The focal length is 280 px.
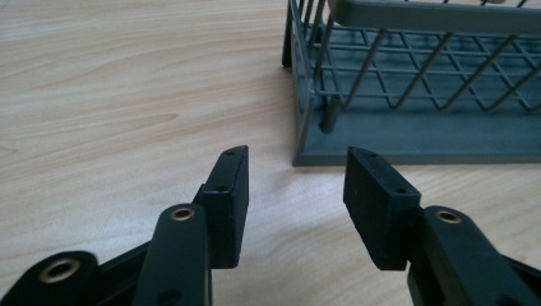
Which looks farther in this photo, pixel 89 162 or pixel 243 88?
pixel 243 88

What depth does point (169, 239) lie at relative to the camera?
6.1 cm

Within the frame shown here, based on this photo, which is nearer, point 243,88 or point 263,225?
point 263,225

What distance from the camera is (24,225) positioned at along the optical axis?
0.141 m

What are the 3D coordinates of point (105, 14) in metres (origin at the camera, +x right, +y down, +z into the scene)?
(-0.143, -0.120, 0.237)

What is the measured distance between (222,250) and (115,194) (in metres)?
0.106

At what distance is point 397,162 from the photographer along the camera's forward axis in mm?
179

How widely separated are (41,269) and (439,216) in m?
0.089

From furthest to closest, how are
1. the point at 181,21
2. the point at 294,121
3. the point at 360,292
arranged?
the point at 181,21
the point at 294,121
the point at 360,292

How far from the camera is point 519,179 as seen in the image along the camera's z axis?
0.606 ft

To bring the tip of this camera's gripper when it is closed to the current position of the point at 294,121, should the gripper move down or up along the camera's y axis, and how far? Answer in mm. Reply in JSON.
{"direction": "up", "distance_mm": 29}

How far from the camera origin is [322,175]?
0.566 feet

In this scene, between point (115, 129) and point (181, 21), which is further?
point (181, 21)

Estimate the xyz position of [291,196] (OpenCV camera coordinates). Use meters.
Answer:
(0.012, 0.026, 0.163)

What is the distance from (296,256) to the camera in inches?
5.71

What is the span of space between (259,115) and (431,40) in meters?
0.160

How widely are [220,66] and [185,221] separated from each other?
172mm

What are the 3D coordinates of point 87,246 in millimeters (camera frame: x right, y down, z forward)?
(-92, 47, 138)

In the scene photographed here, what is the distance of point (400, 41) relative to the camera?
224mm

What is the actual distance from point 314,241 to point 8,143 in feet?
0.620

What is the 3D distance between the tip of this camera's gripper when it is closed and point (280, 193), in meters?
0.053

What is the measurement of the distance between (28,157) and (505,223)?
28.6cm

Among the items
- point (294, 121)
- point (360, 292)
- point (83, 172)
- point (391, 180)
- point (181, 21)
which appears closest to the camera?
point (391, 180)

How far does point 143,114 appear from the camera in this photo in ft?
0.607

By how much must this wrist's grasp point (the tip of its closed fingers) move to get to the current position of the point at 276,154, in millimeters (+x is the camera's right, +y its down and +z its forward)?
(-6, -6, 64)

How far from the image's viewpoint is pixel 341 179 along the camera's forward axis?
17.2 cm

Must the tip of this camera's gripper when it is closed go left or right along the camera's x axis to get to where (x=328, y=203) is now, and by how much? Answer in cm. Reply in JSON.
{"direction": "right", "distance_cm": 2.4}
